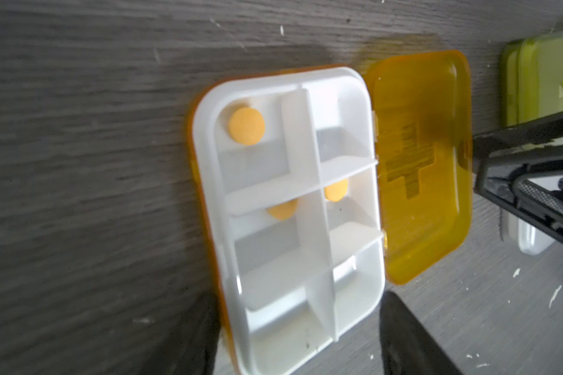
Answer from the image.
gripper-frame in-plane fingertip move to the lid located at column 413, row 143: Right 5.8 cm, then up 2.6 cm.
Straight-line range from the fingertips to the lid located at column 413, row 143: 9.0 cm.
